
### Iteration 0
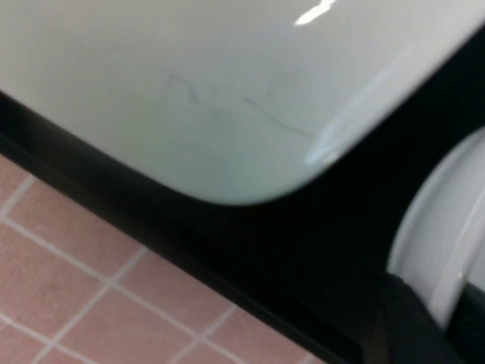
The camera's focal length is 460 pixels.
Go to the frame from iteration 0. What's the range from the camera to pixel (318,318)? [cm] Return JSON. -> {"answer_cm": 19.3}
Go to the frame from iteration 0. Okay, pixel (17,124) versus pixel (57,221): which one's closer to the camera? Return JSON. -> {"answer": "pixel (17,124)"}

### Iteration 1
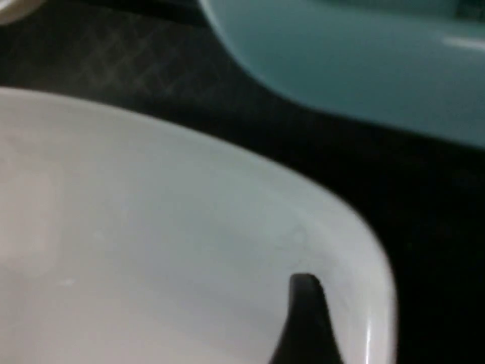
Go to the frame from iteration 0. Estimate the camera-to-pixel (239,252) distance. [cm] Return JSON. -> {"answer_cm": 17.6}
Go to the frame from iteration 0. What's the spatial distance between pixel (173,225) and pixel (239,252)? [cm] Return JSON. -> {"answer_cm": 2.8}
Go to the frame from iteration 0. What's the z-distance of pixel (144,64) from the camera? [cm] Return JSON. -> {"answer_cm": 13.2}
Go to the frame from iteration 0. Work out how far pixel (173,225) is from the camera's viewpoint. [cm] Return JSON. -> {"answer_cm": 16.6}
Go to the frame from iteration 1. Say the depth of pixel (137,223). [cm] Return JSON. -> {"answer_cm": 19.3}
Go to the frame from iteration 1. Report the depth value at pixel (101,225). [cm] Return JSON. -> {"answer_cm": 20.3}
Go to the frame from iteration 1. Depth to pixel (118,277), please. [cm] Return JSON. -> {"answer_cm": 20.4}
